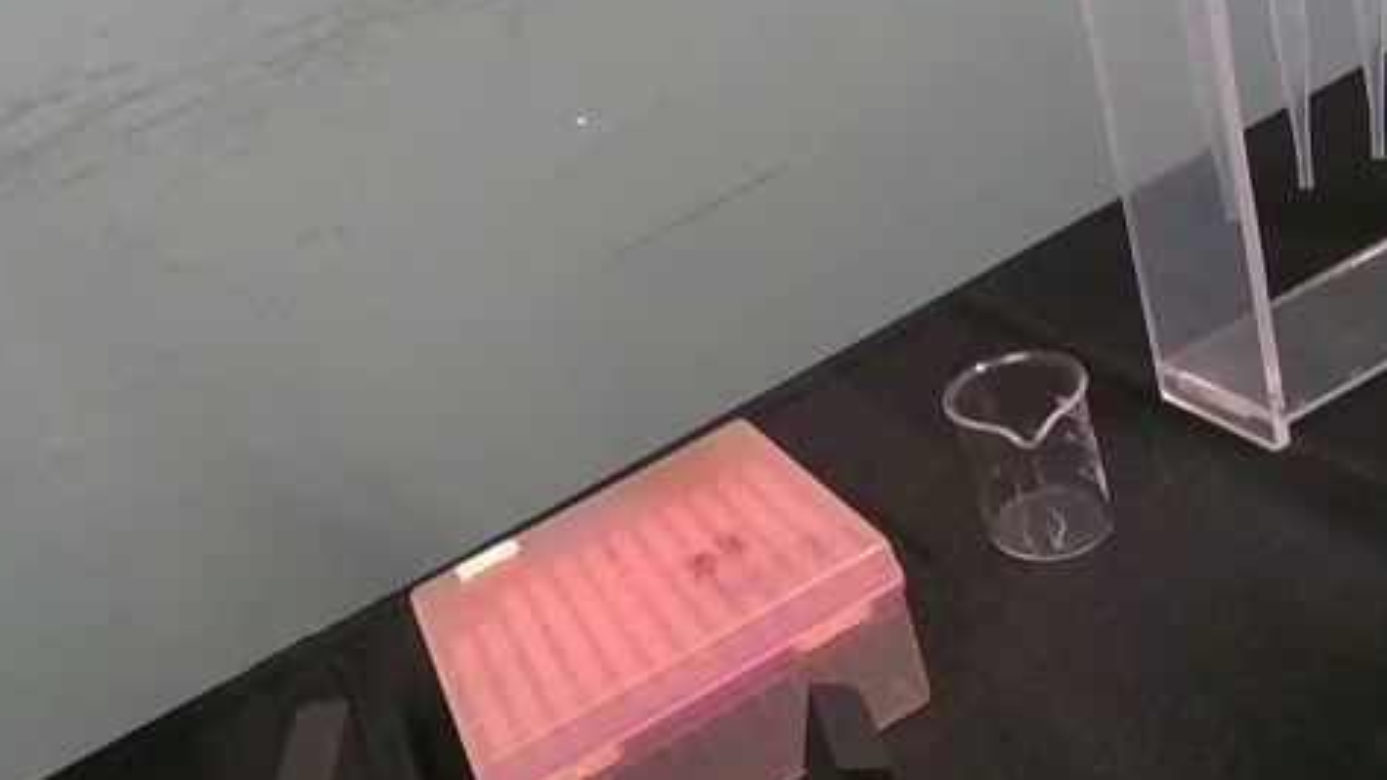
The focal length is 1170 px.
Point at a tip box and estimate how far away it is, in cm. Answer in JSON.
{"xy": [664, 652], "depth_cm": 29.6}
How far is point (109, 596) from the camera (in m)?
0.684
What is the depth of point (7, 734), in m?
0.692
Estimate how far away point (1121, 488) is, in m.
0.349
